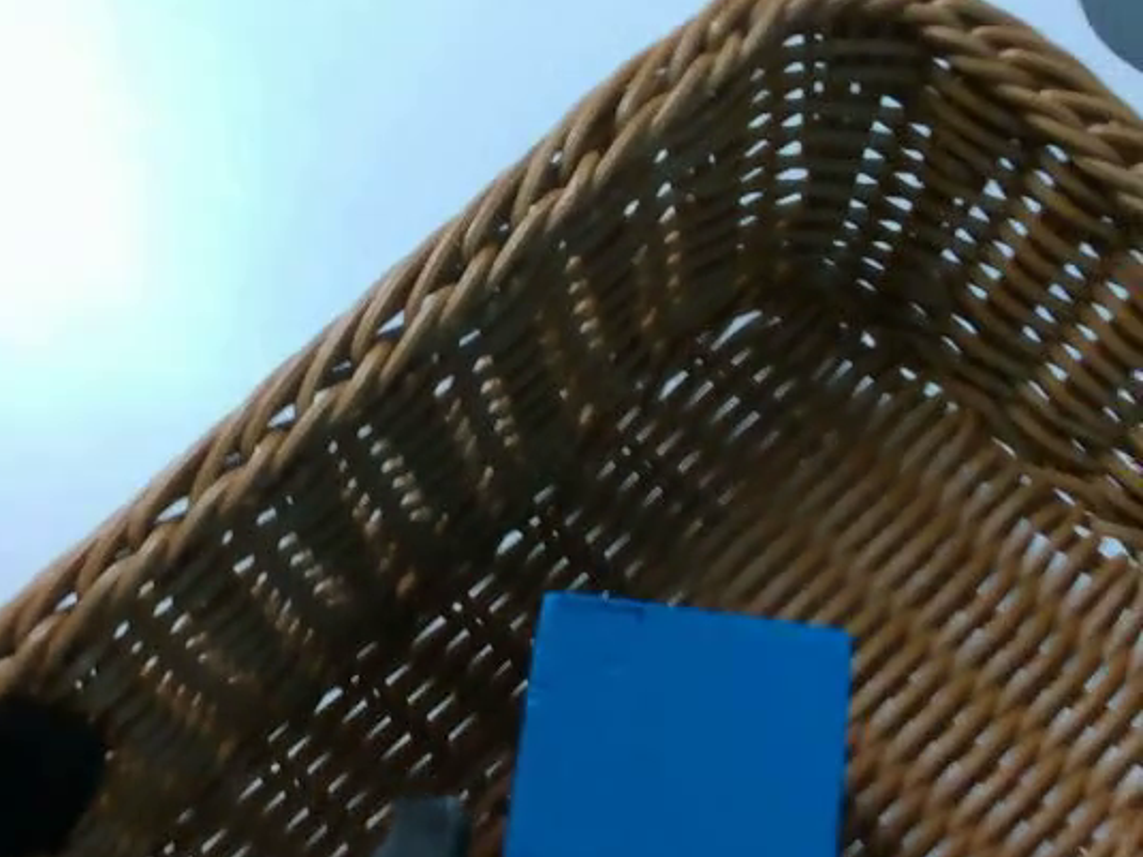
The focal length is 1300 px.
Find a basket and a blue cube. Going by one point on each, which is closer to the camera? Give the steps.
Basket: at (785, 343), depth ≈ 33.0 cm
Blue cube: at (680, 787), depth ≈ 18.0 cm
Compare the depths: 18.0 < 33.0
Closer to the camera: blue cube
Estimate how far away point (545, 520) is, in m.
0.32
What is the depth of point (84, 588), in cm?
21.1
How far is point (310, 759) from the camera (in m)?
0.29
